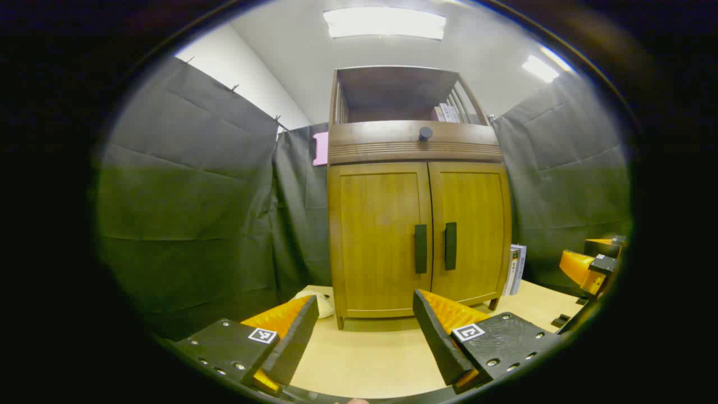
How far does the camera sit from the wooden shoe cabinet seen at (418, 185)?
The camera is 0.447 metres from the wooden shoe cabinet seen at (418, 185).
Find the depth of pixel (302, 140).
Roughly 1.544 metres.
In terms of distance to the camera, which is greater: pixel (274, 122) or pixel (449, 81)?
pixel (274, 122)
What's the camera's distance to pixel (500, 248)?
Somewhere near 0.389 metres.
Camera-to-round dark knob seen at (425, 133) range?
It's about 0.434 metres away.
